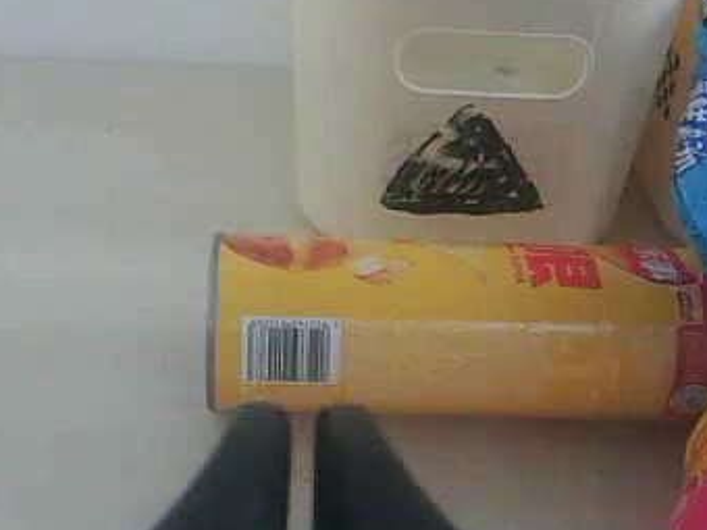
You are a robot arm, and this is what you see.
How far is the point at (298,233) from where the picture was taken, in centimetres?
50.1 centimetres, roughly.
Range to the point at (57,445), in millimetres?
That's 370 millimetres.
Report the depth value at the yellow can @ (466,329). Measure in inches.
It's roughly 13.4 inches from the lens.
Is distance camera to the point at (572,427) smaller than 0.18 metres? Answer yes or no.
No.
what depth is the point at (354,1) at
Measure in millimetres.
408 millimetres, roughly.
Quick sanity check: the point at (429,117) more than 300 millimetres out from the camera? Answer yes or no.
Yes.
